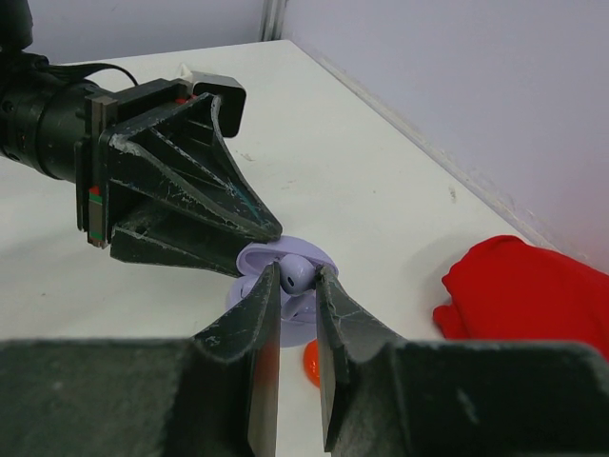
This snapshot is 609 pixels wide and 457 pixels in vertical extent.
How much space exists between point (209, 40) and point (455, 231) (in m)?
0.550

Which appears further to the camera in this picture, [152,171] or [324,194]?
[324,194]

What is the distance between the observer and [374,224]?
45.4cm

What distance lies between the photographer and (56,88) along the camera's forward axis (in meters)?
0.187

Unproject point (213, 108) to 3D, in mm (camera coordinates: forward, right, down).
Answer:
(220, -54, -72)

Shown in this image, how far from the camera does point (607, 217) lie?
42.6cm

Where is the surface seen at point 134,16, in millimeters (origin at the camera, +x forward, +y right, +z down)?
(576, -266, -334)

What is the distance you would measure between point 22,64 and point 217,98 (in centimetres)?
10.0

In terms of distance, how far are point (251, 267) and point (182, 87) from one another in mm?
125

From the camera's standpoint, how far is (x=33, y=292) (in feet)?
1.005

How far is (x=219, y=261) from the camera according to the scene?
175 millimetres

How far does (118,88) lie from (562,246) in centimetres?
62.9

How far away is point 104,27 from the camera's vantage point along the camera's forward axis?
0.562 m

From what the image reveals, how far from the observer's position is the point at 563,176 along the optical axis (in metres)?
0.446

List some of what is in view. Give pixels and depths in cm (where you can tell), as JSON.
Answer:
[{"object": "lilac earbud", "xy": [297, 274], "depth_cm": 14.1}, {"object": "lilac round charging case", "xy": [299, 333]}]

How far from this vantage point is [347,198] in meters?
0.472

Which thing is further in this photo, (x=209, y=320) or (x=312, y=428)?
(x=209, y=320)

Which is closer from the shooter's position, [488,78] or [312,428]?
[312,428]
